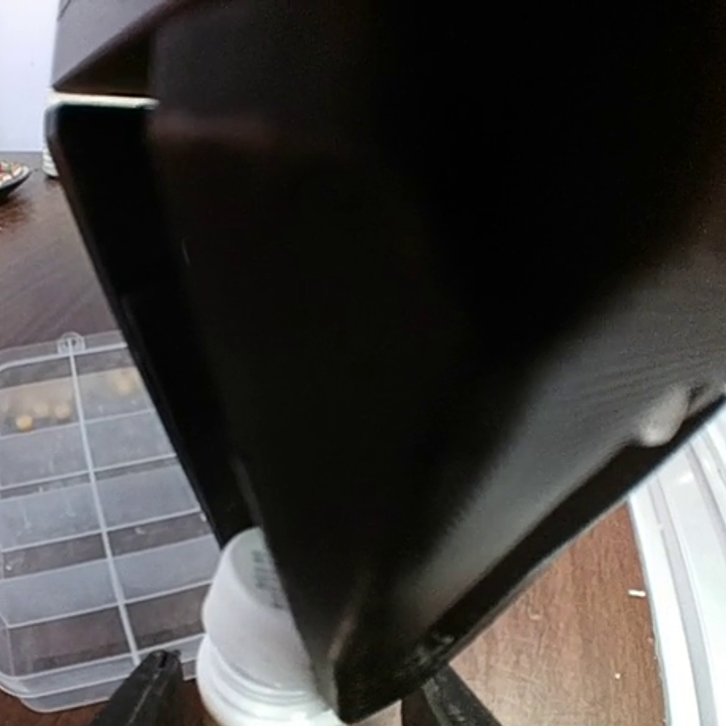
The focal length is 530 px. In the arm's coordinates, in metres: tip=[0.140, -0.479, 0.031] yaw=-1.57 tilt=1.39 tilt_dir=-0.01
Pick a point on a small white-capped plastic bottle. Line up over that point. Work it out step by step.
Small white-capped plastic bottle: at (265, 709)
Where the gripper would land: (285, 711)
Offset right in the picture ~ -0.006 m
Offset up in the picture ~ -0.015 m
Picture right, in the arm's axes = (cos(yaw), sin(yaw)) = (cos(-1.57), sin(-1.57)) = (0.001, -1.000)
Picture up, in the arm's axes = (-sin(yaw), cos(yaw)) = (1.000, 0.001)
Move = offset right * picture right + offset up * picture up = -0.006 * (0.001, -1.000) + (-0.015) * (1.000, 0.001) = (-0.015, 0.006) m
Target = tip + move = (0.140, -0.479) + (-0.015, 0.006) = (0.125, -0.473) m
Distance to move = sqrt((-0.015)**2 + 0.006**2) = 0.016 m
Lined up before the move (within 0.02 m)? 0.016 < 0.02, so yes
